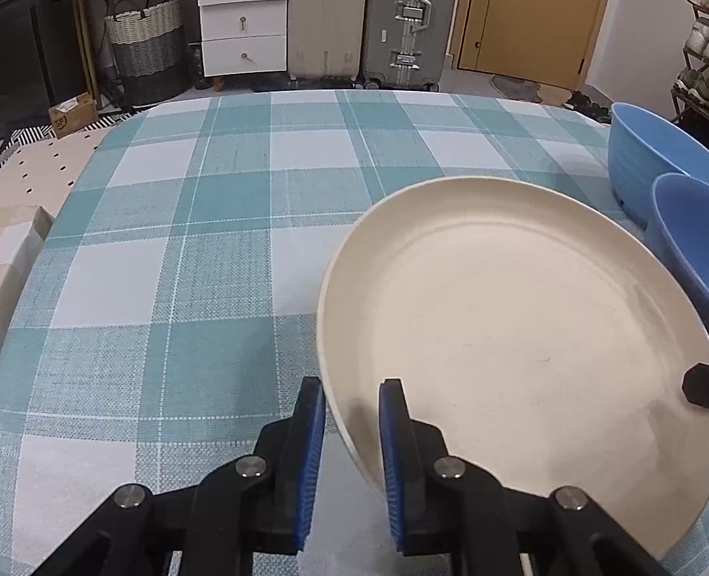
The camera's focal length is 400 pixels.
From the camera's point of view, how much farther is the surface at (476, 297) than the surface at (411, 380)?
Roughly 2.9 centimeters.

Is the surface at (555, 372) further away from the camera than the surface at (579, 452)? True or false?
True.

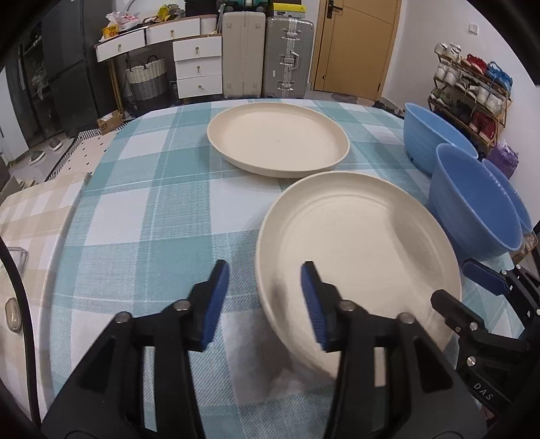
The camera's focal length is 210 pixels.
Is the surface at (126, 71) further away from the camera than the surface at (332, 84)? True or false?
False.

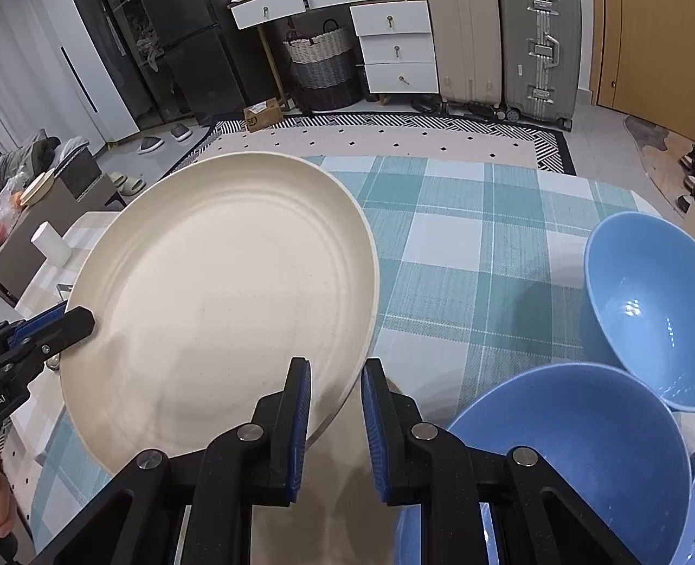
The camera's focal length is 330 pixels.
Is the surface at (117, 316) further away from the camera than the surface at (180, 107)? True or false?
False.

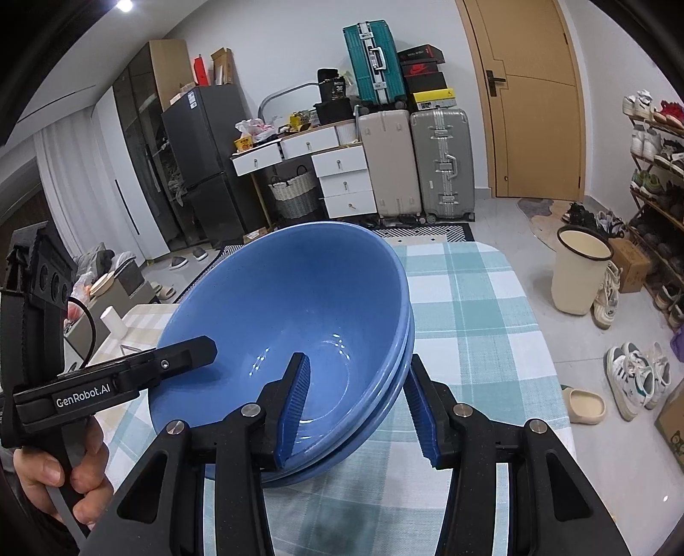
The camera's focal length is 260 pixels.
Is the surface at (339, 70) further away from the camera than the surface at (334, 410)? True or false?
True.

